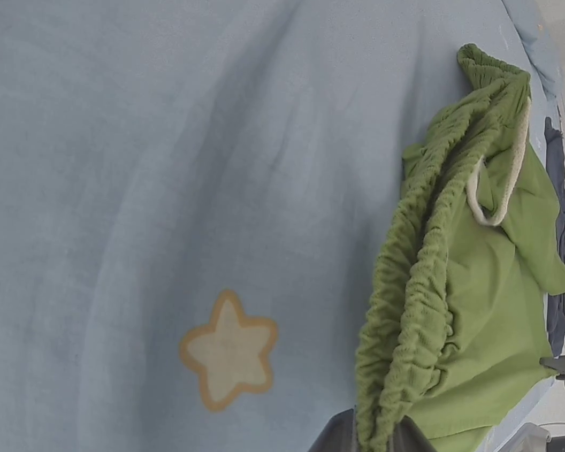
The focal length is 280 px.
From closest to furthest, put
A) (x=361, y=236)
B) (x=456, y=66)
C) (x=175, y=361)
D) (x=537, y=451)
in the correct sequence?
(x=175, y=361), (x=361, y=236), (x=456, y=66), (x=537, y=451)

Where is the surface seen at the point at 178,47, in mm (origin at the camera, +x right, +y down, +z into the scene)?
(-38, -60, 89)

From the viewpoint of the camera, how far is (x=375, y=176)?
0.438 ft

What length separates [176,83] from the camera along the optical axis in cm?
8.8

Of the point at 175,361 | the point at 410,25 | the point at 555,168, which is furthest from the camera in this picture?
the point at 555,168

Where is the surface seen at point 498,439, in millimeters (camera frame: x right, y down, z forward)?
(289, 306, 239)

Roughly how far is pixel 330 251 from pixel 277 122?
0.06 meters

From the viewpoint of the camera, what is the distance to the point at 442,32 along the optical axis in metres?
0.20

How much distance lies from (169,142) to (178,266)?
0.04 meters

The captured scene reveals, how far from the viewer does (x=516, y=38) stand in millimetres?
442

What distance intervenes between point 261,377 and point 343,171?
0.09m

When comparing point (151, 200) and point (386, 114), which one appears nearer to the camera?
point (151, 200)

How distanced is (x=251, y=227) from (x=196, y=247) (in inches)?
0.79

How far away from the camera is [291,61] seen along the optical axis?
0.11 meters

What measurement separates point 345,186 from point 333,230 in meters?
0.02

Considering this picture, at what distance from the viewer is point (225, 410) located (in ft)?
0.27

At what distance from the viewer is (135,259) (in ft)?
0.25

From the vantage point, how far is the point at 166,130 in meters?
0.09

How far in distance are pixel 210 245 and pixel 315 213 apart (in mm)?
44

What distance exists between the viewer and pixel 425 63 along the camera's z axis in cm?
17.2

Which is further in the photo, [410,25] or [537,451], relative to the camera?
[537,451]

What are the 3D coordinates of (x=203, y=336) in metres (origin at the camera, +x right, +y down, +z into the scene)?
(-0.026, 0.033, 0.083)

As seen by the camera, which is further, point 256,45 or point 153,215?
point 256,45
